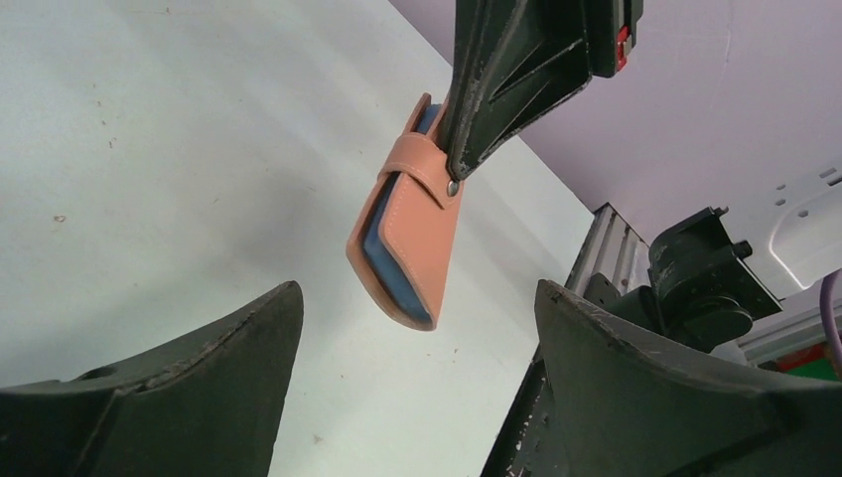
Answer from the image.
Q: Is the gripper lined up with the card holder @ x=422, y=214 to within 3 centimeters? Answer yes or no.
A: Yes.
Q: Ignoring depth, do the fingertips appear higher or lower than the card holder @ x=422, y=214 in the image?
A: Lower.
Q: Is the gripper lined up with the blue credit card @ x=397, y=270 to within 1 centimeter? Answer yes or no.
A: No.
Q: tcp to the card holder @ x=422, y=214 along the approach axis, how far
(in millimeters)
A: 46
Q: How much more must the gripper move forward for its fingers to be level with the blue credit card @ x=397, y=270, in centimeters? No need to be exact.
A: 2
